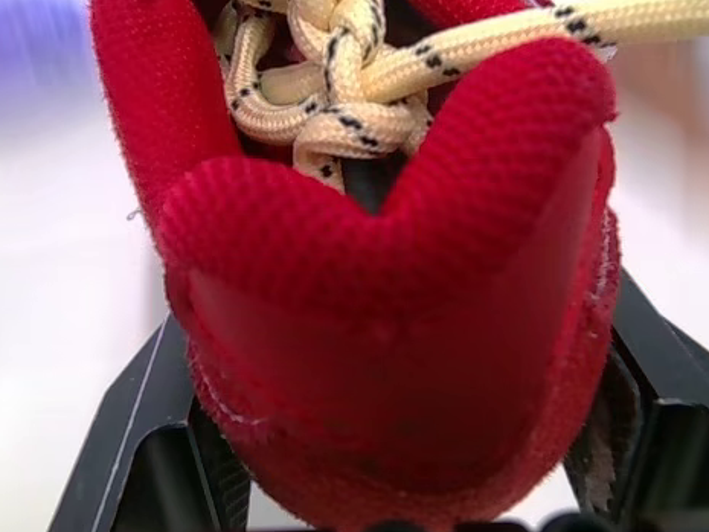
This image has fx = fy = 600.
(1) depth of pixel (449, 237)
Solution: Around 6 cm.
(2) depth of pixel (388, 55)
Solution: Around 6 cm.
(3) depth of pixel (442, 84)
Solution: Around 6 cm.
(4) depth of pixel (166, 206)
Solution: Around 5 cm.
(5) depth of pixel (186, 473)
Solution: Around 7 cm.
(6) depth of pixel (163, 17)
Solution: Around 6 cm.
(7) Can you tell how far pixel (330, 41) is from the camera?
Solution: The camera is 6 cm from pixel (330, 41).
